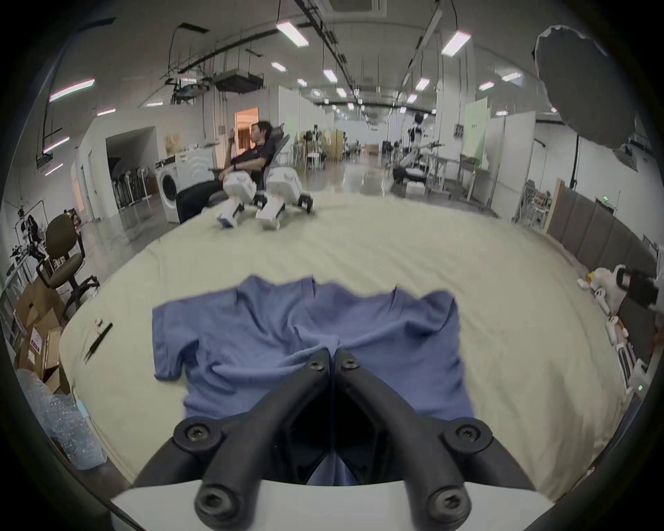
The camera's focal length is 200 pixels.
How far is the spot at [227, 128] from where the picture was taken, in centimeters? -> 519.4
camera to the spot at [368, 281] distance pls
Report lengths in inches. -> 15.0
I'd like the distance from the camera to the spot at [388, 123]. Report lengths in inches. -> 203.5
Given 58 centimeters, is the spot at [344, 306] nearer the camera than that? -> Yes.
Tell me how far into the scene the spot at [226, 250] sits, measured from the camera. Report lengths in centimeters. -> 47.7
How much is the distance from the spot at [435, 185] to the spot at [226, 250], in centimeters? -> 432.6
